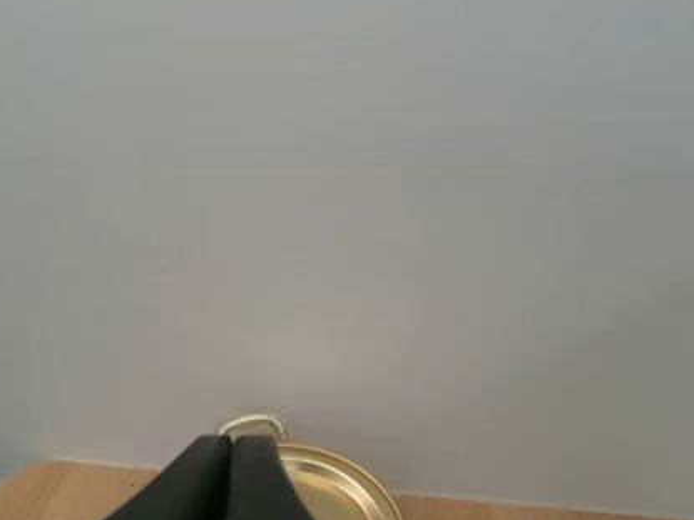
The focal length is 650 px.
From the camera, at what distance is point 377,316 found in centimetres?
46.2

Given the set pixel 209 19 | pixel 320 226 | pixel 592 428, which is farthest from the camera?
pixel 592 428

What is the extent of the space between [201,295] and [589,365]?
0.280 metres

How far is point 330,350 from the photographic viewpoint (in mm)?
479

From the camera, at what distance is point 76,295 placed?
478 millimetres

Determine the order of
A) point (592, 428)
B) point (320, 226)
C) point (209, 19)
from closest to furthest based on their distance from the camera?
point (209, 19)
point (320, 226)
point (592, 428)

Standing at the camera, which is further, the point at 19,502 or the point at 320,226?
the point at 19,502

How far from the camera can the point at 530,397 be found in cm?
48.1

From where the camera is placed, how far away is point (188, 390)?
0.511 m

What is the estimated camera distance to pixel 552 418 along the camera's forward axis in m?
0.488

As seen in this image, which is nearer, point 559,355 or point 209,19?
point 209,19

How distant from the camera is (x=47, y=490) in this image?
533mm

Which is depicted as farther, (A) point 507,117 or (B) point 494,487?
(B) point 494,487

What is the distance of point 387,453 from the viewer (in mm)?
521

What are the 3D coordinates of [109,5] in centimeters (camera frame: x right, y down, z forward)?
(-13.9, -14.9, 38.1)

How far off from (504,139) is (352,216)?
0.343ft

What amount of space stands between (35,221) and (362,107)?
0.245 metres

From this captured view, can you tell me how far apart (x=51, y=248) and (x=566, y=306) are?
364mm

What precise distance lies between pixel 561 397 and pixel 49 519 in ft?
1.360

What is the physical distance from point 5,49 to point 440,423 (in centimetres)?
39.8

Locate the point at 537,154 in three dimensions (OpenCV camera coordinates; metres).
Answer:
(0.114, -0.063, 0.401)

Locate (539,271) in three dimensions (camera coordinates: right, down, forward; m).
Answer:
(0.126, 0.008, 0.435)

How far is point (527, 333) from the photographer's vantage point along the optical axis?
458mm
